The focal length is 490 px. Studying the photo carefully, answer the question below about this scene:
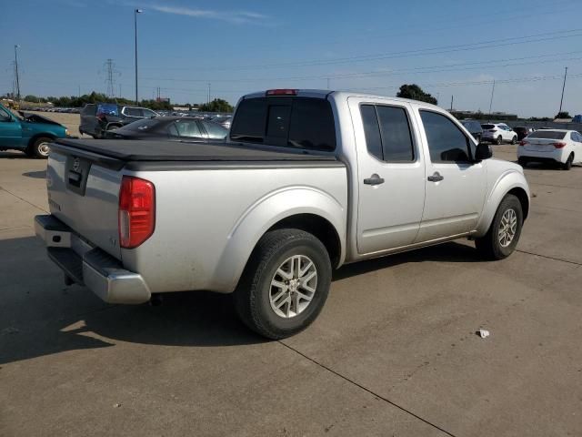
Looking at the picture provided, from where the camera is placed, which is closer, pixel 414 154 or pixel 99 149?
pixel 99 149

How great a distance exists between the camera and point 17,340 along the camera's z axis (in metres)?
3.60

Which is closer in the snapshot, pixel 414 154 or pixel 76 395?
pixel 76 395

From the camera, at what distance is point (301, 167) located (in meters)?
3.65

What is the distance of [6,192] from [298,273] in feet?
25.2

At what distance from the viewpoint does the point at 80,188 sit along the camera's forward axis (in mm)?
3461

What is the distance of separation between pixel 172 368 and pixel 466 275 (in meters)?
3.48

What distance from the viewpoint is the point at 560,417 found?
290cm

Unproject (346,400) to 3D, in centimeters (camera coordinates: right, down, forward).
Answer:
(34, 110, 300)

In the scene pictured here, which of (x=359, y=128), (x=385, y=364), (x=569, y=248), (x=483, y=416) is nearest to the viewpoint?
(x=483, y=416)

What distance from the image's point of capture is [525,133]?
133 ft

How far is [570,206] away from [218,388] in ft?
32.8

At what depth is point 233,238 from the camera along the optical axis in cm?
330

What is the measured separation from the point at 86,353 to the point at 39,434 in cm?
91

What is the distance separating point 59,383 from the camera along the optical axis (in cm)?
308

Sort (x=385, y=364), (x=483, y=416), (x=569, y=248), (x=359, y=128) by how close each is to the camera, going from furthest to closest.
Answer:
(x=569, y=248), (x=359, y=128), (x=385, y=364), (x=483, y=416)

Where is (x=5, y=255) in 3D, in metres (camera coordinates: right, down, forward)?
(-3.15, 0.41, 5.45)

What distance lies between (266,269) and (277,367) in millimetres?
665

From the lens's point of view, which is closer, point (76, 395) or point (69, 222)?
point (76, 395)

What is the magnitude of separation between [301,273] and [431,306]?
1483 millimetres

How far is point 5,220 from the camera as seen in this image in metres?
7.05

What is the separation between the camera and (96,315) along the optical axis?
13.4 ft

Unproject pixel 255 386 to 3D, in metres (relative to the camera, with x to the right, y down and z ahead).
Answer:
(-0.23, 1.06, 3.12)
